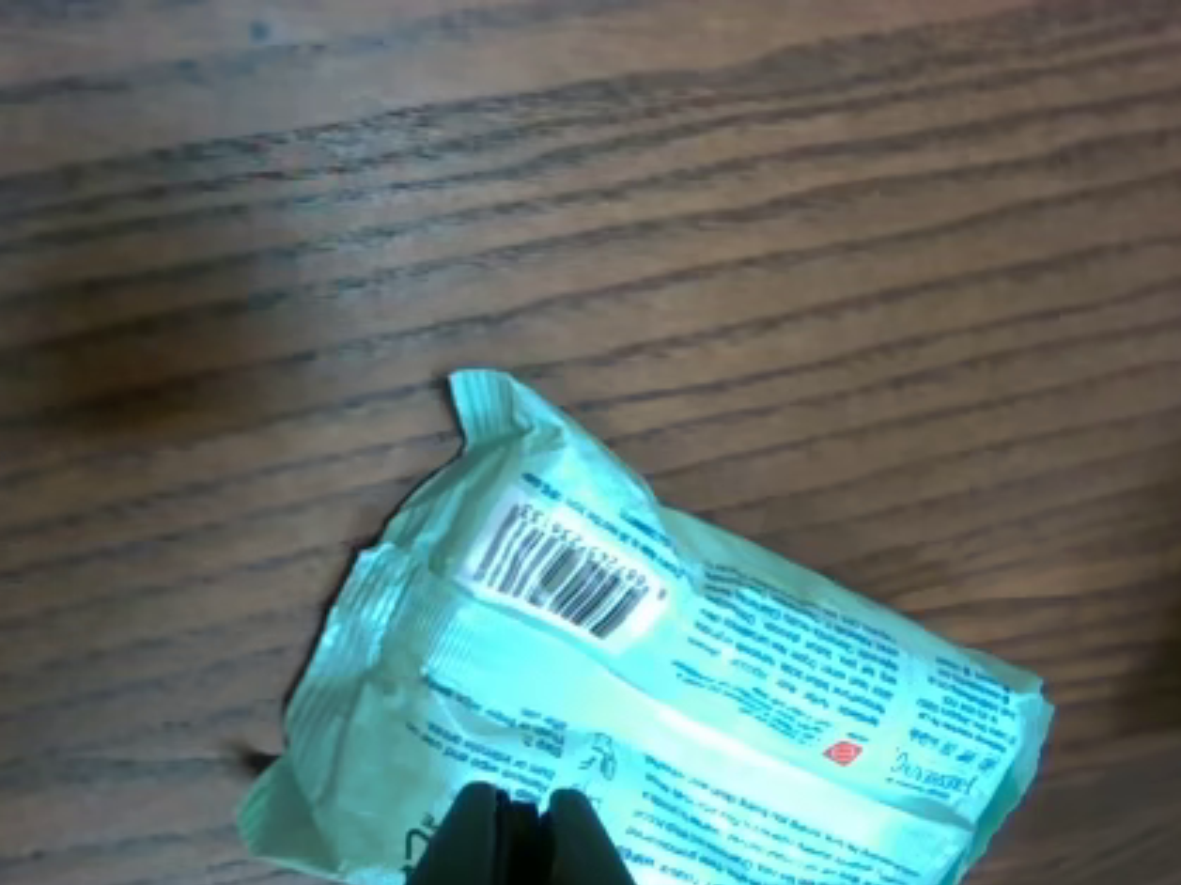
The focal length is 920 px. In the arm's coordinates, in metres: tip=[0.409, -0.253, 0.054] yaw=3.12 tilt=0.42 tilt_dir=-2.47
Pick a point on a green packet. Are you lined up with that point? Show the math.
Green packet: pixel (584, 646)
Spot straight below the gripper: (422, 690)
Gap right in the picture: about 0.024 m
Gap up in the picture: about 0.006 m
Picture right, in the arm's axes = (cos(yaw), sin(yaw)) = (cos(3.12), sin(3.12)) = (-1.000, 0.022)
Picture up, in the arm's axes = (-sin(yaw), cos(yaw)) = (-0.022, -1.000)
Move = gap right * picture right + gap up * picture up = 0.024 * (-1.000, 0.022) + 0.006 * (-0.022, -1.000) = (-0.024, -0.005) m
New position = tip + move = (0.409, -0.253) + (-0.024, -0.005) = (0.385, -0.258) m
Length of the move = sqrt((-0.024)^2 + (-0.005)^2) = 0.025 m
Lined up (within 0.02 m)? 0.025 >= 0.02, so no
